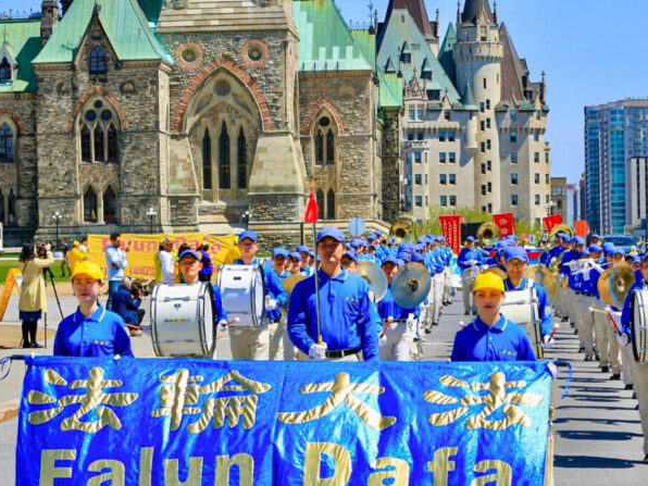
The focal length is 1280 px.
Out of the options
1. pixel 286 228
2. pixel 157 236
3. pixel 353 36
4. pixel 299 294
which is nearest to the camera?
pixel 299 294

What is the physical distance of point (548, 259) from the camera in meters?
25.5

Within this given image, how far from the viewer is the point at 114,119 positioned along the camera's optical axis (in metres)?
64.9

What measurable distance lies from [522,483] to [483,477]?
0.23m

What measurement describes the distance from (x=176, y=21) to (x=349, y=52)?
32.5 ft

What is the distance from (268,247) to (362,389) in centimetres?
5597

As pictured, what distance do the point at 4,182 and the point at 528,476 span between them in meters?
65.6

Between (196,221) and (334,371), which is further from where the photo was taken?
(196,221)

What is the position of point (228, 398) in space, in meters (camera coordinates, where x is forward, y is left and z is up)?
(7.89, 0.59, -0.96)

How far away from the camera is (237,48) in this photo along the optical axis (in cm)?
6465

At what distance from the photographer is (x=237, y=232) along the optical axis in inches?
2550

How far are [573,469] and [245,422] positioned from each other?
3517 mm

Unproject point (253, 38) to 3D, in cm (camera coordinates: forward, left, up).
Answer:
(6459, 355, 1034)

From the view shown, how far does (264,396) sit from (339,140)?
60798 millimetres

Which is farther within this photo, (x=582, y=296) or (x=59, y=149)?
(x=59, y=149)

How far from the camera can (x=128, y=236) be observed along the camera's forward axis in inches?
1587

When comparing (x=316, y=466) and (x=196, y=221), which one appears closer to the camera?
(x=316, y=466)

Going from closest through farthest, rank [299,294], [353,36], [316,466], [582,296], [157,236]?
[316,466] → [299,294] → [582,296] → [157,236] → [353,36]

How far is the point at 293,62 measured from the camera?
66.4m

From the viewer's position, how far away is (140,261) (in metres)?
39.7

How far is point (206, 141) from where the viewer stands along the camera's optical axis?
66.7 m

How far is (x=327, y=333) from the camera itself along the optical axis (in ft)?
31.3

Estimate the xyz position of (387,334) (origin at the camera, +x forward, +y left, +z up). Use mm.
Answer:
(13832, -689, -990)
